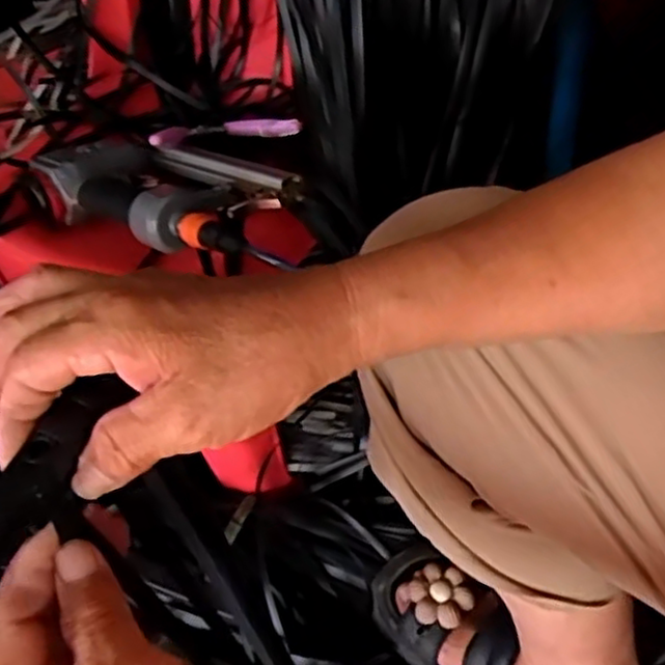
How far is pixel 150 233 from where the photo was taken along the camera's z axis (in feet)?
1.967

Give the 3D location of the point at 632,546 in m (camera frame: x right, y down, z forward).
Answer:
(0.144, 0.103, 0.356)

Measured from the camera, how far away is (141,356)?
252 mm

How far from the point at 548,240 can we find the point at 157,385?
0.539ft

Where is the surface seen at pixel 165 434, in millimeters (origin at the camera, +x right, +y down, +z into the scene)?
(-58, 35, 253)

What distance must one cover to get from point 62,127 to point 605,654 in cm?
71.8

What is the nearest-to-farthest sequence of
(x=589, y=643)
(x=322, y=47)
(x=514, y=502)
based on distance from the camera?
1. (x=514, y=502)
2. (x=589, y=643)
3. (x=322, y=47)

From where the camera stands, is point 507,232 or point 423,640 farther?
point 423,640

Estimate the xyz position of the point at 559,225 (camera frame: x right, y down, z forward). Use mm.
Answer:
(93, -44, 298)

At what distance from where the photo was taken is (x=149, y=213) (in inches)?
23.27

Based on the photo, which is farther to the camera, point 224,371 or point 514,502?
point 514,502

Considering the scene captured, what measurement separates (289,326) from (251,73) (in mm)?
618

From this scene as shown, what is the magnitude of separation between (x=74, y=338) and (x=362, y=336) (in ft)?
0.335

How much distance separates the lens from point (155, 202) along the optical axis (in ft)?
1.930

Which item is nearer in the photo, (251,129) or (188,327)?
(188,327)

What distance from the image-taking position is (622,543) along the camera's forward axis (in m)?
0.359

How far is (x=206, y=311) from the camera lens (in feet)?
0.840

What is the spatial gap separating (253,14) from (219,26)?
0.142 feet

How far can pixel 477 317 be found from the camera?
286mm

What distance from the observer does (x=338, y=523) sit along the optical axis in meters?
0.756

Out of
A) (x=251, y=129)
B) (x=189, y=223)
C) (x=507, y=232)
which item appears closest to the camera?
(x=507, y=232)

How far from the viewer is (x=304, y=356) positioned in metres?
0.259

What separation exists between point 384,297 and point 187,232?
335 millimetres
